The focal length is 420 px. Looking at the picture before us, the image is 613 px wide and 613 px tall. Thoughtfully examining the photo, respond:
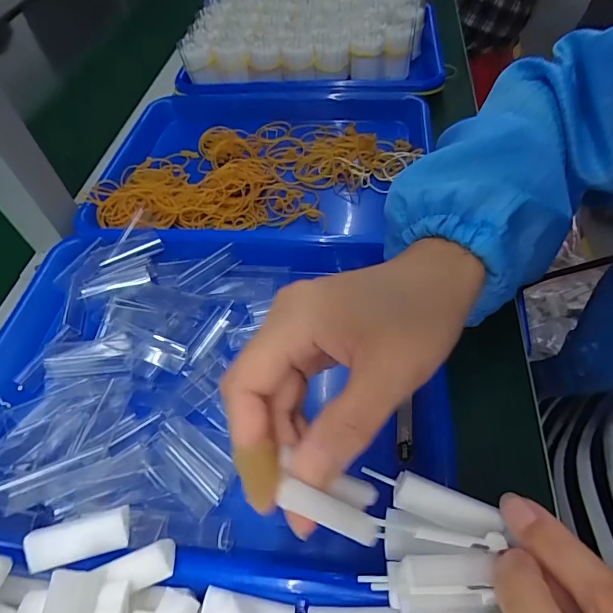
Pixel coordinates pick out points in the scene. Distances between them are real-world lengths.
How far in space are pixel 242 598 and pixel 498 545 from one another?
0.416ft

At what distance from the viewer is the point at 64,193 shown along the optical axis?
37.8 cm

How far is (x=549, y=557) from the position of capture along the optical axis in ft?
0.513

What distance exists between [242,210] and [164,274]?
10.1 centimetres

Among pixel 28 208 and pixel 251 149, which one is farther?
pixel 251 149

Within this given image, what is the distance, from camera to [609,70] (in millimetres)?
244

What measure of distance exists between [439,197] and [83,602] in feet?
0.825

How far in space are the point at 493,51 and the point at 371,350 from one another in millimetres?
1225

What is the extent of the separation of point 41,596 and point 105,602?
0.030m

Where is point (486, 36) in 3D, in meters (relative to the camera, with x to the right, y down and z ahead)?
(0.457, -0.687, 1.063)

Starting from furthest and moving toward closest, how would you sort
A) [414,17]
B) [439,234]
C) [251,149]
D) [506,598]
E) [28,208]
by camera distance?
[414,17] > [251,149] > [28,208] > [439,234] > [506,598]

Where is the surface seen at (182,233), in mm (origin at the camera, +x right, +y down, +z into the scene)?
(-106, -63, 357)

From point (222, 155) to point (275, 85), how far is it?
0.398ft

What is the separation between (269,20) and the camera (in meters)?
0.506

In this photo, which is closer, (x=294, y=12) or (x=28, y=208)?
(x=28, y=208)

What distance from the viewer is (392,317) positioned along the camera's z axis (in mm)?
169

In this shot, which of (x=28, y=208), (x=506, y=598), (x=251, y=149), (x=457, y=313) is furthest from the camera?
(x=251, y=149)

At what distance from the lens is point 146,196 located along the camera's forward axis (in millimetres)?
391

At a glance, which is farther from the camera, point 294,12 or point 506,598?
point 294,12

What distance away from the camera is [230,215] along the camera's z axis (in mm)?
390

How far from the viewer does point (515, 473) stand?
0.300 meters

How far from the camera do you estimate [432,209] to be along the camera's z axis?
204 millimetres

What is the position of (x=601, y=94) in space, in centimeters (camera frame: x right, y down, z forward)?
(17.5, -12.6, 24.8)
